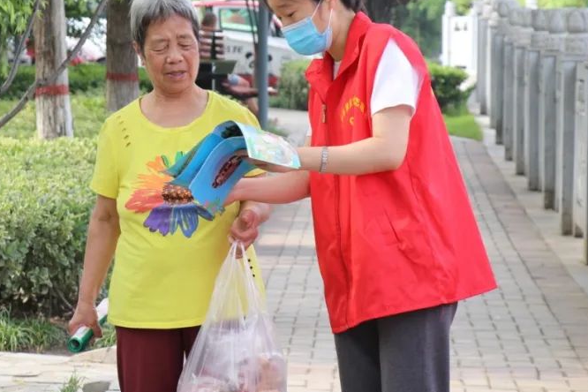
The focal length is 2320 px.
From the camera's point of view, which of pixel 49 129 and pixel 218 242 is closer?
pixel 218 242

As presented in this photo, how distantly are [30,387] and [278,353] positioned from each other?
4202 mm

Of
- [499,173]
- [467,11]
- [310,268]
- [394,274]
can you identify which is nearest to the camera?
[394,274]

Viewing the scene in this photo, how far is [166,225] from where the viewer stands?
259 inches

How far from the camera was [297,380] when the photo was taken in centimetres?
1130

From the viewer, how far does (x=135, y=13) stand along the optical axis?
669 centimetres

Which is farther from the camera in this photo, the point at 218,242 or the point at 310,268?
the point at 310,268

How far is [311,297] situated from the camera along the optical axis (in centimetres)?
1502

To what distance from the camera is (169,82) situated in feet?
21.9

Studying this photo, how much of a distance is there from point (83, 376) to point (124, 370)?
13.7 ft

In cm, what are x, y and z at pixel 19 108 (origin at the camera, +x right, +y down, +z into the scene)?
(-154, -49, 1298)

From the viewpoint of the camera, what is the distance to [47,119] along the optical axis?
22351 mm

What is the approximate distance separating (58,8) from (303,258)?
5.28m

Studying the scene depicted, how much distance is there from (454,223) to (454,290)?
0.19m

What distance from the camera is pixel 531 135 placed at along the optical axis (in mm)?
24402

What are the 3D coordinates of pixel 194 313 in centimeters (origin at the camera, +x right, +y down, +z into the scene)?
(-28, 34, 661)

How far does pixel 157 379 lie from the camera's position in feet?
21.7

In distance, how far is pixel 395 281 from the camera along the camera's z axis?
5981 mm

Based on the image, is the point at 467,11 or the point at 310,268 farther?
the point at 467,11

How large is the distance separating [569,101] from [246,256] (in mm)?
12940

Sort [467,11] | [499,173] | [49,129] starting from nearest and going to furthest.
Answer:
[49,129], [499,173], [467,11]

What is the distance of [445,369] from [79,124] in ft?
65.7

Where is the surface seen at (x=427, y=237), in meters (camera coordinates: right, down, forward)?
(0.35, 0.11, 5.99)
